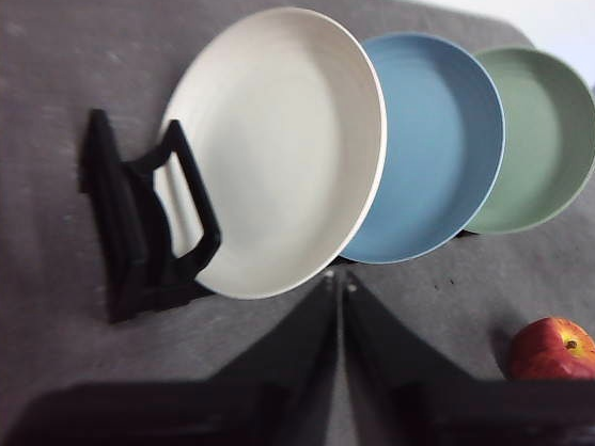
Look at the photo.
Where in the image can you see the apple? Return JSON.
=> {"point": [556, 351]}
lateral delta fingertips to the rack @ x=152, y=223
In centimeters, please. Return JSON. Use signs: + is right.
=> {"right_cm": -13.8}
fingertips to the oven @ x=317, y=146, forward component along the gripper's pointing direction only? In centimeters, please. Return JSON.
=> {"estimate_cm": null}
